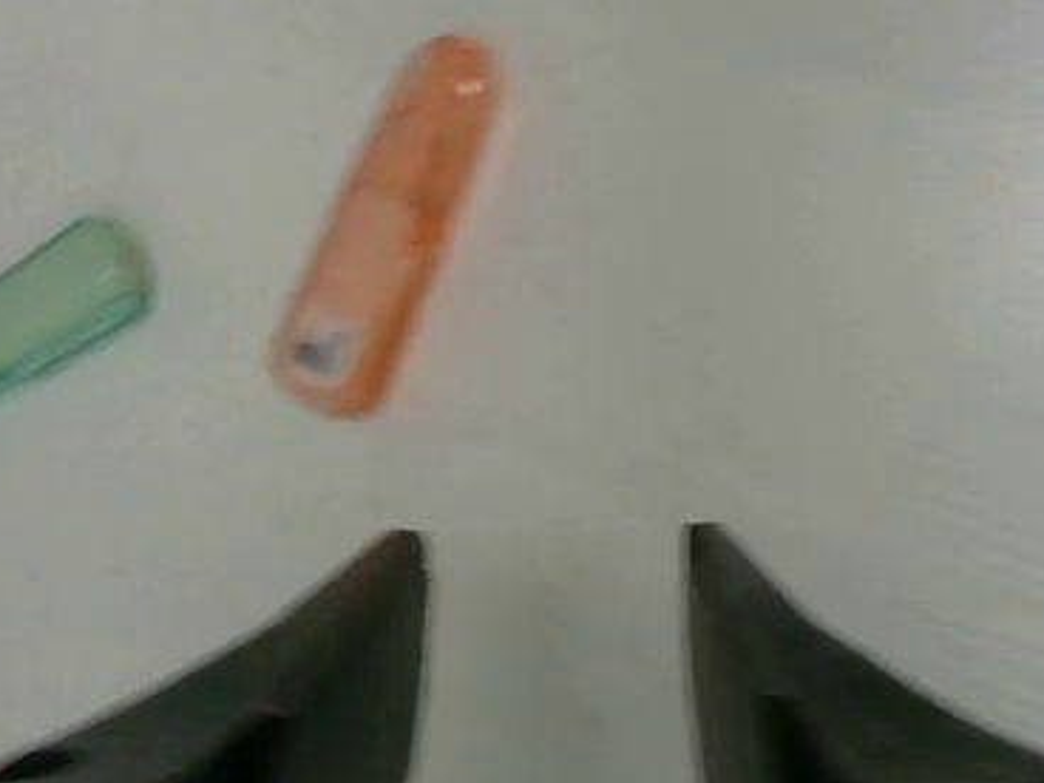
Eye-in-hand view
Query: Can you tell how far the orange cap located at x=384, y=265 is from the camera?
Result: It's roughly 9.4 in from the lens.
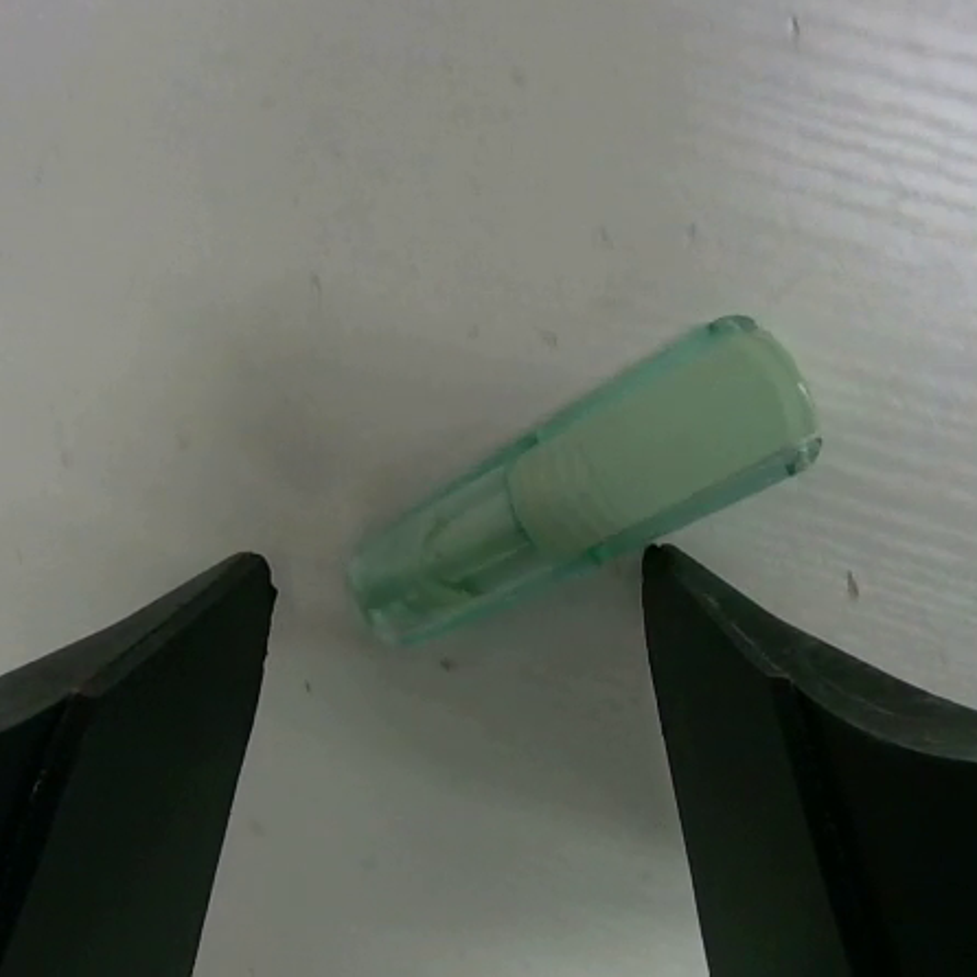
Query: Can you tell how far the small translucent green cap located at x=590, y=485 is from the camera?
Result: It's roughly 5.9 in from the lens.
